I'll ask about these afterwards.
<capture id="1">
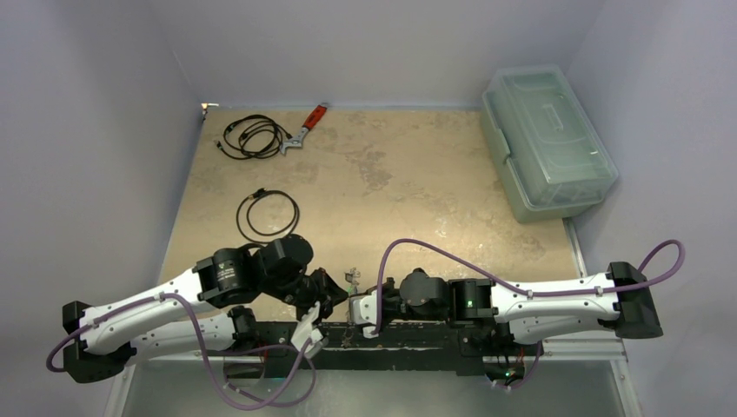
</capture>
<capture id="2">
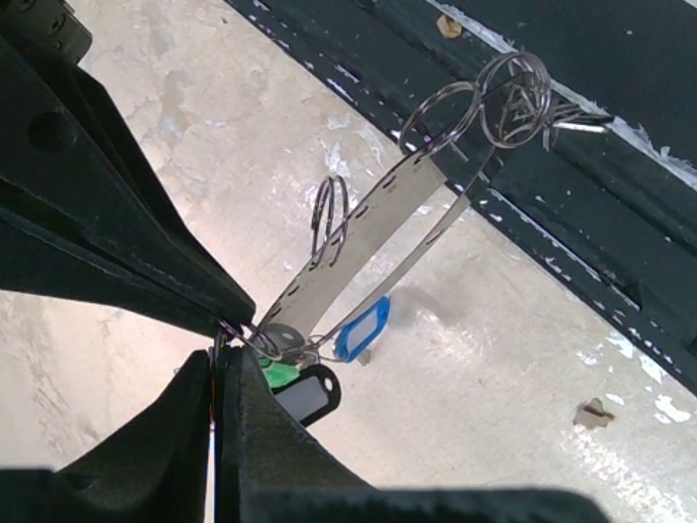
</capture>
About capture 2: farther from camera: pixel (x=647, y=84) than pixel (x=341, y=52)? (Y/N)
N

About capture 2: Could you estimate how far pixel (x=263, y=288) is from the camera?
0.374 m

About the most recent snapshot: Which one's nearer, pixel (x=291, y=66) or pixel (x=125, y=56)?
pixel (x=291, y=66)

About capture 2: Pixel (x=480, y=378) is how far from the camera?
0.318 m

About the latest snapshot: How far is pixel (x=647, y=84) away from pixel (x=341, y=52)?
0.140 m

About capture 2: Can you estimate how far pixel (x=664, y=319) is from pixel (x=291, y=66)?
0.216 m

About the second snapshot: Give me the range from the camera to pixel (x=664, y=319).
0.273 m

